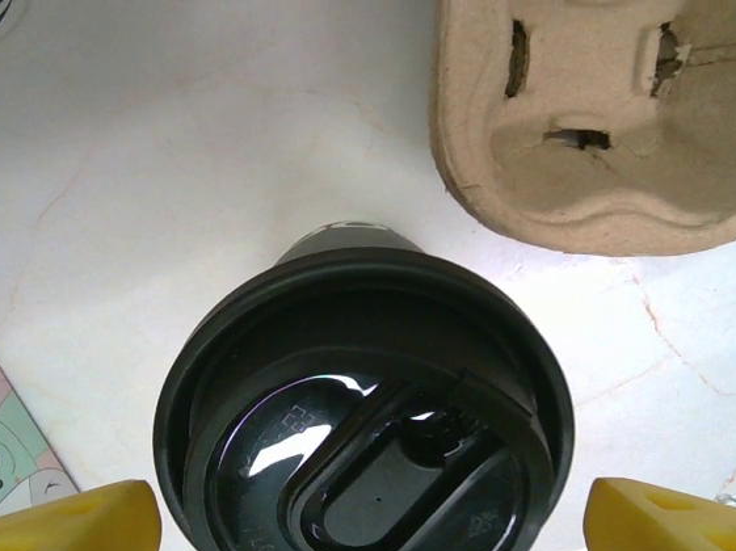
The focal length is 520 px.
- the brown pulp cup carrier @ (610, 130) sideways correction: Right 3.2 inches
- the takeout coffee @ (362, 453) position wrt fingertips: Left 0.1 inches / up 0.3 inches / forward 0.2 inches
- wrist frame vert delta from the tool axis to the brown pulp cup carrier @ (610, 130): Up 2.1 inches
